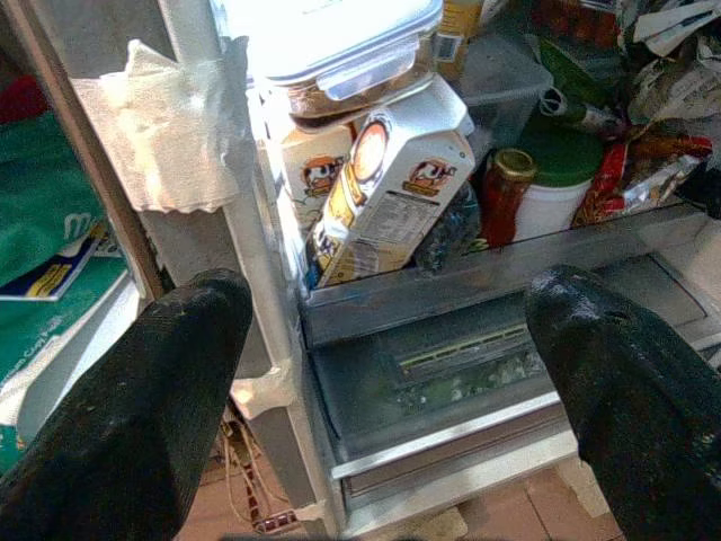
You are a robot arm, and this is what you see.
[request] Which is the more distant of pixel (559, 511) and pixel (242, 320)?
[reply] pixel (559, 511)
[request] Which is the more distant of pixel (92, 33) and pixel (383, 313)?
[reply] pixel (383, 313)
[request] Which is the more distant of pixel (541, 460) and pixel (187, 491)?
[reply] pixel (541, 460)
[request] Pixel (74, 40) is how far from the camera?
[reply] 9.4 cm
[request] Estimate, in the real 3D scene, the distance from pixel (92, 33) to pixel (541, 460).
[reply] 74.8 cm
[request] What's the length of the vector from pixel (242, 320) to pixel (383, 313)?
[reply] 37.3 cm
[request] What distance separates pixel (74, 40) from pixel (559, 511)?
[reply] 86.3 cm
